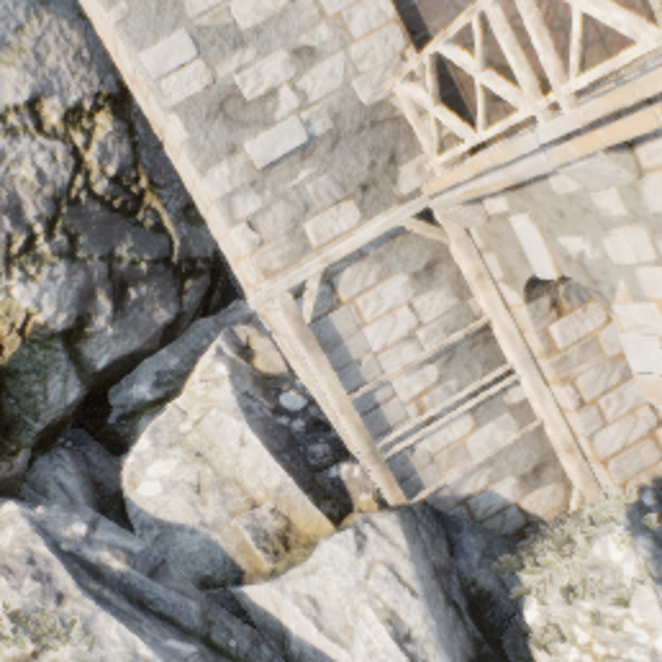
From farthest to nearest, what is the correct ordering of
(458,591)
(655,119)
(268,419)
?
1. (268,419)
2. (458,591)
3. (655,119)

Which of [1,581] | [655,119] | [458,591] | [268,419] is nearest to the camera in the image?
[655,119]

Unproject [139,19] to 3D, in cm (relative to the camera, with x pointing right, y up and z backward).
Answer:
(-226, 353, -978)

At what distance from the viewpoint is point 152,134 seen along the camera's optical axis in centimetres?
1153

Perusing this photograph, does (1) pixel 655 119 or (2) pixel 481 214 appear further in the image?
(2) pixel 481 214

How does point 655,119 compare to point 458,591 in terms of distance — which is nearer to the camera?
point 655,119

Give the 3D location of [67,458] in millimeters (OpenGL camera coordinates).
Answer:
(-3600, -1763, -10708)

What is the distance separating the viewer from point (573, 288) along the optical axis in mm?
10323

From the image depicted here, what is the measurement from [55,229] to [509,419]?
6432 mm

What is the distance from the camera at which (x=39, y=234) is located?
10.6 meters

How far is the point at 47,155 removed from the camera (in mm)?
10806

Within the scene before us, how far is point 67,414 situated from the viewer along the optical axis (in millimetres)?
10833

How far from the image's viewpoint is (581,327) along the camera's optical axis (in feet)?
34.2

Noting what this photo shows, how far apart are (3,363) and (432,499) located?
5.86 m

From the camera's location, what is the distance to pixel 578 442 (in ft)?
35.5

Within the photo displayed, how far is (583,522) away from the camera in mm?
10312

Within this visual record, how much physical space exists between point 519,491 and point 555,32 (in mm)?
5779

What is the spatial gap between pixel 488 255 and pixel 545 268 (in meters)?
1.39

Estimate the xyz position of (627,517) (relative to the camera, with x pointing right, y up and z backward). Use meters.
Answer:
(3.36, -2.21, -9.71)

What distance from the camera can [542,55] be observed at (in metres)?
6.85

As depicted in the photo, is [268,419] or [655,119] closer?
[655,119]

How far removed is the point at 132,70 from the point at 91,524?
564cm

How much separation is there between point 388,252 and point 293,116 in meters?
1.98
